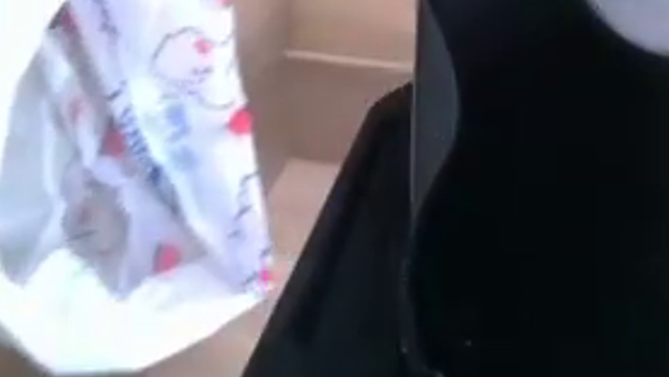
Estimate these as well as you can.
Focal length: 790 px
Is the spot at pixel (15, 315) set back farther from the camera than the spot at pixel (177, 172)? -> Nope.
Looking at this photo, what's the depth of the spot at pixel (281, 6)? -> 87.6 centimetres.
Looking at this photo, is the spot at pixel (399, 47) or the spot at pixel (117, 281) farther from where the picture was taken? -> The spot at pixel (399, 47).
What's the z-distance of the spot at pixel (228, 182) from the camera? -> 60.3 centimetres.
